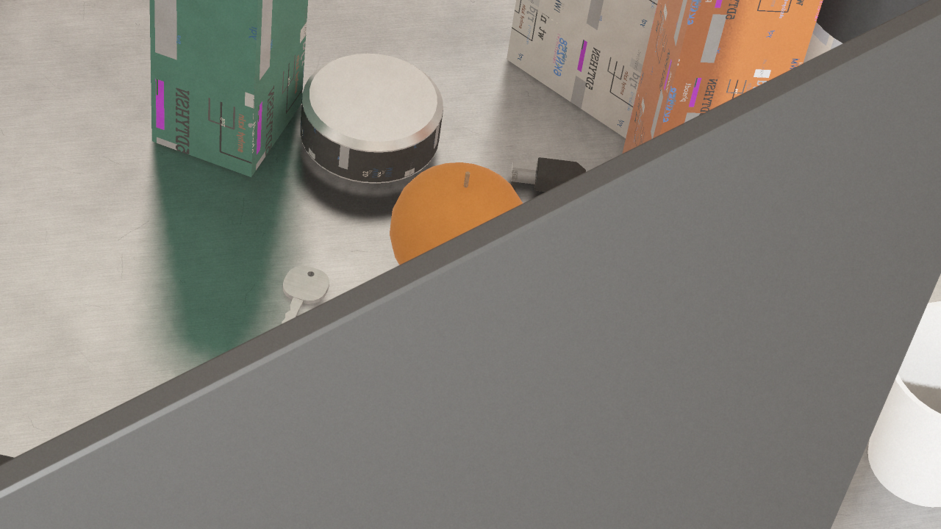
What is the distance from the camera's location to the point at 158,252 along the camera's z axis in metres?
1.114

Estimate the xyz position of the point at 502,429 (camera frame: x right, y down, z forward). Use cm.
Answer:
(0.9, 4.8, 56.9)

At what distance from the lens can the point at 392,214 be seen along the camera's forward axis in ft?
3.591

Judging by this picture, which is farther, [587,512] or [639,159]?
[587,512]

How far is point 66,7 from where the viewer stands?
1.245 m

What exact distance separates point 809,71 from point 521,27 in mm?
686

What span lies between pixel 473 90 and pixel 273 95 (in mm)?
147

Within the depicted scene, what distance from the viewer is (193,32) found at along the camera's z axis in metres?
1.095

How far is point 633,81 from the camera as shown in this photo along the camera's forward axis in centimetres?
118.7

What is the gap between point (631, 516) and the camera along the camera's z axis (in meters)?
0.681

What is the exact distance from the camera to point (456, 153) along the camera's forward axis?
1194 mm

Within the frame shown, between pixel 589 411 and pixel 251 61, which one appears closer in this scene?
pixel 589 411

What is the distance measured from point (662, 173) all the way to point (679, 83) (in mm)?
555

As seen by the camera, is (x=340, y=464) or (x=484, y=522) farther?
(x=484, y=522)

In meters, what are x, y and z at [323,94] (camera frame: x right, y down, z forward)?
(-0.088, -0.102, 1.166)

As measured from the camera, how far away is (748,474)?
73.1 centimetres

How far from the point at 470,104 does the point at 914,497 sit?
37.4 centimetres
